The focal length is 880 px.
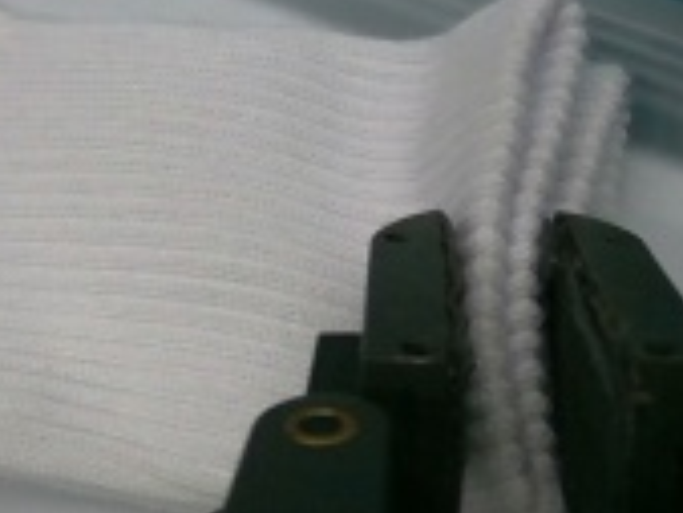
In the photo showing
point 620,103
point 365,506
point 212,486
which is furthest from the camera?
point 620,103

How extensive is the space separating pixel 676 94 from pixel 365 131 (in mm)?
49

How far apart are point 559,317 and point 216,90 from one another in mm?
63

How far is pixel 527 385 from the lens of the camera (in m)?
0.089

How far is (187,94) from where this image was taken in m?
0.127

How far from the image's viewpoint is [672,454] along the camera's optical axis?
0.068 m

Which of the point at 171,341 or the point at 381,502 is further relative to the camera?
the point at 171,341

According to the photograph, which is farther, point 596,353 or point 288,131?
point 288,131

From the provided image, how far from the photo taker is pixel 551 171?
0.101m

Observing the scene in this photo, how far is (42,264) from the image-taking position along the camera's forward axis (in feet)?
0.371

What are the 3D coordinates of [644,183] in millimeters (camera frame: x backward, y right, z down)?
(-120, 43, -10)

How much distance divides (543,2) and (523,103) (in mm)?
14

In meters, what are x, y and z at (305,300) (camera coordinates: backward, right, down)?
(-0.102, -0.004, 0.005)

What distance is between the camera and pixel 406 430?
0.233ft

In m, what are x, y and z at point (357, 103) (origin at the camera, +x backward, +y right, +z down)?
(-0.121, 0.002, -0.021)

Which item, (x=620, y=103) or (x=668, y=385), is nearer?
(x=668, y=385)

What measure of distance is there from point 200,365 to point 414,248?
29 millimetres

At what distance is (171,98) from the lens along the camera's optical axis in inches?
5.01

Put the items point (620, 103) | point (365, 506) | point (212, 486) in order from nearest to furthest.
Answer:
point (365, 506) → point (212, 486) → point (620, 103)

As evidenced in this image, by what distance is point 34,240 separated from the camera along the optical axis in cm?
11.6

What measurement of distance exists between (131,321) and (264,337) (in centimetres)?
1.7

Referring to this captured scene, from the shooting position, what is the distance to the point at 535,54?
106 mm
